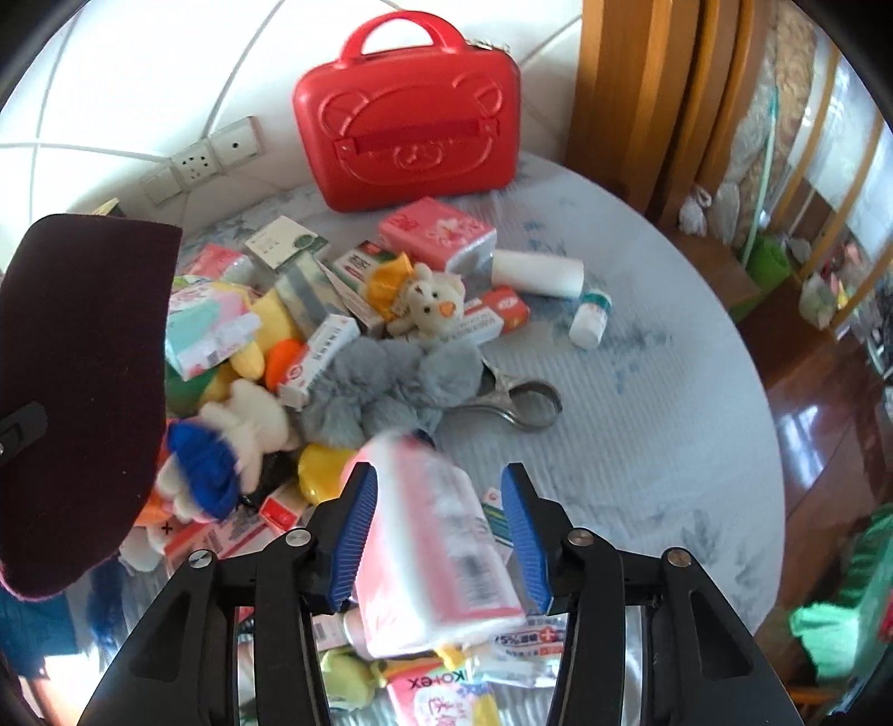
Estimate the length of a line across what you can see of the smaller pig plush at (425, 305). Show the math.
Actual size ≈ 5.8 cm
Opposite edges: (403, 295), (460, 321)
Apparent size = sqrt((460 - 403)^2 + (321 - 295)^2) = 63 px
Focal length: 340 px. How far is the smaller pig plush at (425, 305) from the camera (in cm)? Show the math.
Depth = focal length * actual size / apparent size = 340 * 5.8 / 63 = 31.3 cm
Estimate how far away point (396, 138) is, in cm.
38.8
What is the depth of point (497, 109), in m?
0.368
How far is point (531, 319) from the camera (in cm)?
36.2
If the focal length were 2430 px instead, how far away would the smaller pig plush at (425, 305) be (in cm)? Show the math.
Depth = focal length * actual size / apparent size = 2430 * 5.8 / 63 = 223.7 cm
